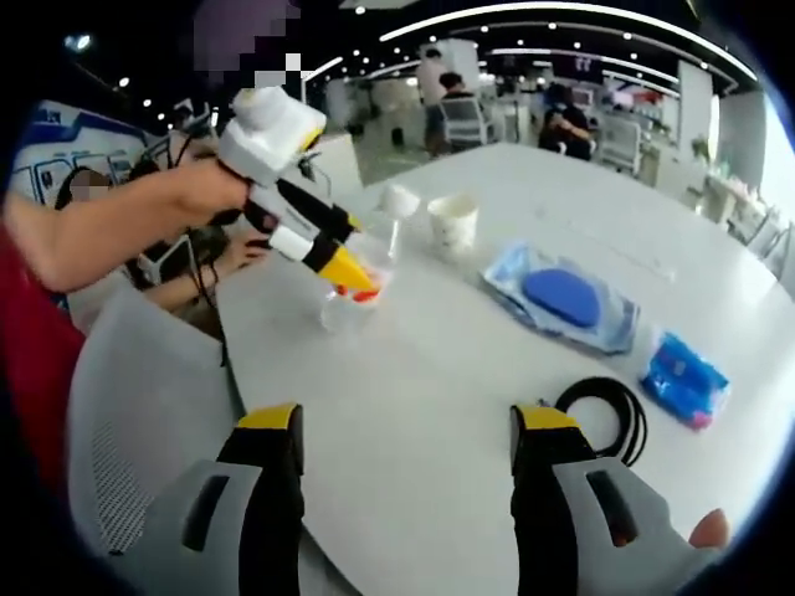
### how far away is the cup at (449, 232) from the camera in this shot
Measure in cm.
34 centimetres

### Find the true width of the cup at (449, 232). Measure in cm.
6 centimetres

